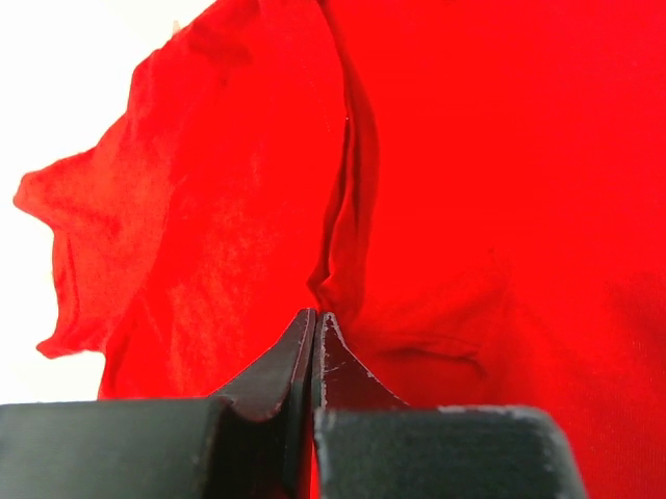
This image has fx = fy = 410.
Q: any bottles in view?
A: No, none in view.
Q: How far is the point seen at (94, 239) beyond where the jaws currently end, along the gripper axis? [millimetres] Leave out the unit.
A: 122
Q: Looking at this frame, should the TCP go left to align with the point seen at (94, 239)?
A: Yes.
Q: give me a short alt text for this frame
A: A dark gripper over crumpled red fabric on a white surface.
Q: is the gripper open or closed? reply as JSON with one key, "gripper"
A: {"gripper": "closed"}
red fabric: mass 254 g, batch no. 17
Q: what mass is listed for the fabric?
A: 254 g
